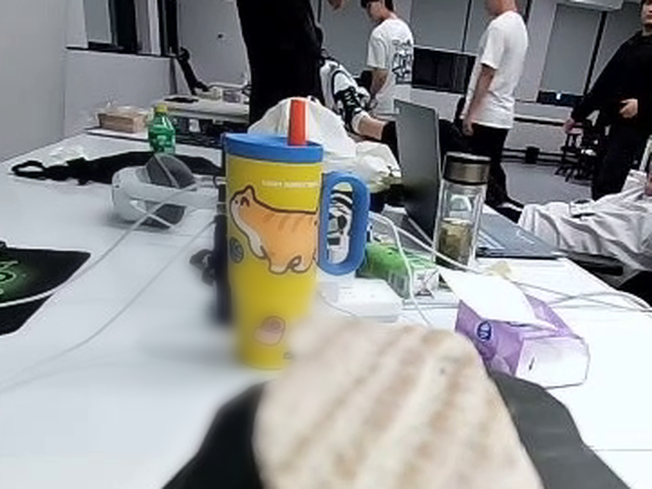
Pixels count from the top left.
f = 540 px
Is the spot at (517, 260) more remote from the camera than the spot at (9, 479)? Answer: yep
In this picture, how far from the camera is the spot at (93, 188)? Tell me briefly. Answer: The depth of the spot at (93, 188) is 1230 millimetres.
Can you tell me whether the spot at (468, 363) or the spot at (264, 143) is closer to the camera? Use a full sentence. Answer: Depth-wise, of the spot at (468, 363) and the spot at (264, 143), the nearer is the spot at (468, 363).
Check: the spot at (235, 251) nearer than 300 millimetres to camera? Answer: nope
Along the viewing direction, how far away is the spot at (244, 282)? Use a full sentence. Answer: Relative to the camera, the spot at (244, 282) sits at a depth of 508 millimetres.
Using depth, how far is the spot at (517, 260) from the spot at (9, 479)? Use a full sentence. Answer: The actual distance between the spot at (517, 260) and the spot at (9, 479) is close to 823 millimetres.
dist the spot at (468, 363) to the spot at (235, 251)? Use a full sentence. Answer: The Euclidean distance from the spot at (468, 363) to the spot at (235, 251) measures 438 millimetres.
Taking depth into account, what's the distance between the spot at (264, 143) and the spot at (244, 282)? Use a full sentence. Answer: The distance from the spot at (264, 143) to the spot at (244, 282) is 121 millimetres.
